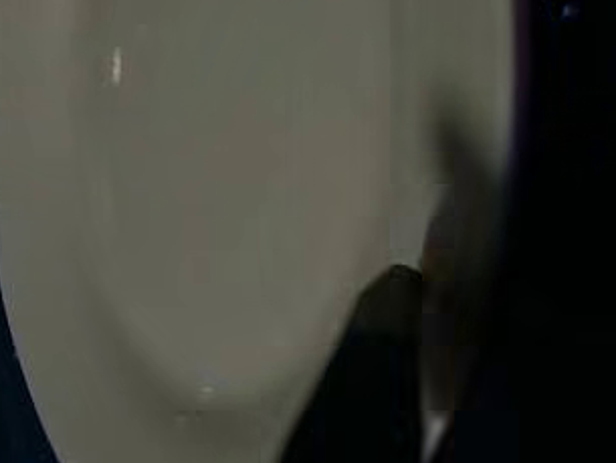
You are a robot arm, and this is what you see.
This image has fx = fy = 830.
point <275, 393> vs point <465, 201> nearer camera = point <465, 201>
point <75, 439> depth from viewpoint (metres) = 0.201
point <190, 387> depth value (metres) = 0.181
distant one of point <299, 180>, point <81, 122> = point <81, 122>
